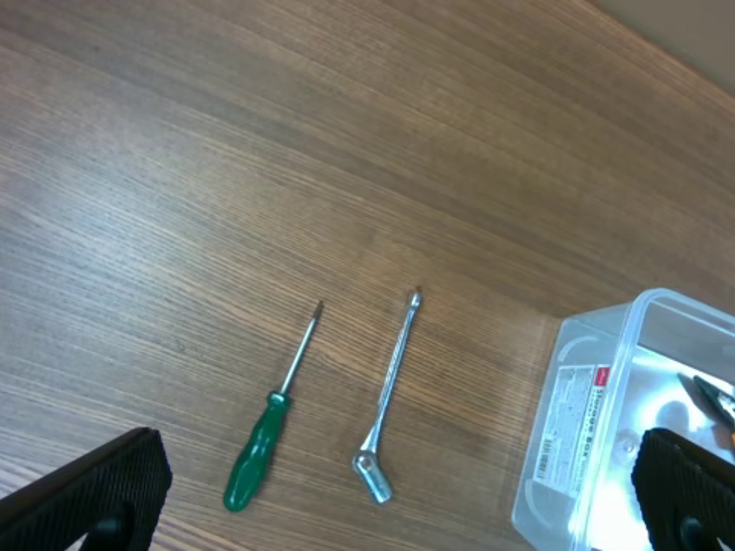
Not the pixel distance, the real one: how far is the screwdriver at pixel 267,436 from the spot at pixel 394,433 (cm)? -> Roughly 9 cm
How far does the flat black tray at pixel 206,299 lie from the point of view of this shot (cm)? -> Not visible
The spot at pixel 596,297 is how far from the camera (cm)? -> Roughly 39 cm
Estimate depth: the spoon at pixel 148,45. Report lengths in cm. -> Spoon not found
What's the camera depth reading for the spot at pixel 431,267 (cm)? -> Roughly 37 cm
